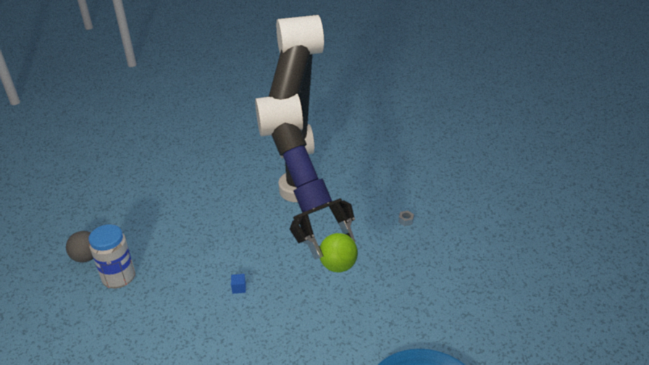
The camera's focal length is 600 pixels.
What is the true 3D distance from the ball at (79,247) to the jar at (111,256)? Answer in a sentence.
The jar at (111,256) lies at a distance from the ball at (79,247) of about 12 centimeters.
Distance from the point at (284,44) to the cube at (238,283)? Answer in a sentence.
The Euclidean distance from the cube at (238,283) to the point at (284,44) measures 48 centimeters.
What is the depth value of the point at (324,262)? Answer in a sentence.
The picture puts the point at (324,262) at a depth of 106 centimeters.
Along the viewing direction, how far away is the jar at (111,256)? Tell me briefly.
The jar at (111,256) is at a depth of 119 centimeters.
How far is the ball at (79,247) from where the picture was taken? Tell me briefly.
The depth of the ball at (79,247) is 126 centimeters.
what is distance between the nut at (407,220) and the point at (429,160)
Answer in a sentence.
In the real scene, the nut at (407,220) and the point at (429,160) are separated by 27 centimeters, point to point.
